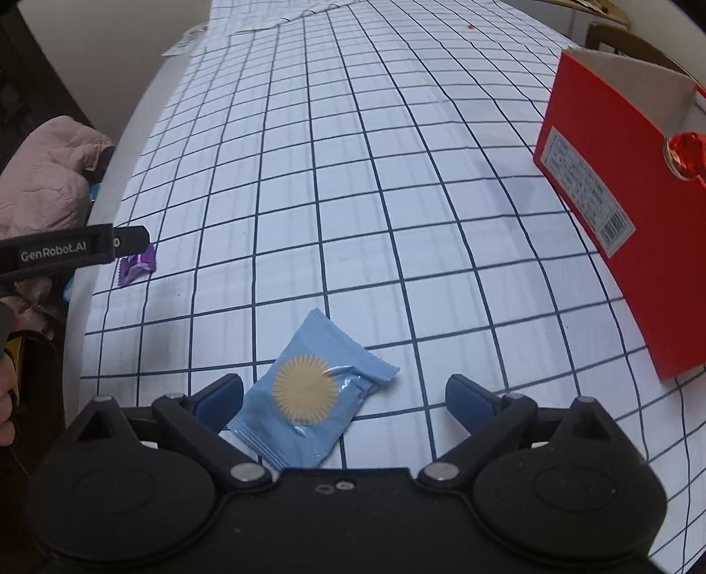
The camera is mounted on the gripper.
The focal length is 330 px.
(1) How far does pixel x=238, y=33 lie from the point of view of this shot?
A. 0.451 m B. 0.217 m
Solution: A.
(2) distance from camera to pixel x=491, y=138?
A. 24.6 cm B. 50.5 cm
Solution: A.
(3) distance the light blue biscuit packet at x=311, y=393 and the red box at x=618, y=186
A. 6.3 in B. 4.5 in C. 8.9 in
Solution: C.
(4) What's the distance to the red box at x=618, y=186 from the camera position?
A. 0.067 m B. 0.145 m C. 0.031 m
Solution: B.
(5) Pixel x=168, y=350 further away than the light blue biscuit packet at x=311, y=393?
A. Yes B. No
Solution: A.
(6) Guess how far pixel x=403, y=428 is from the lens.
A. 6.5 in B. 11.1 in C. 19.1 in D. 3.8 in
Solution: A.
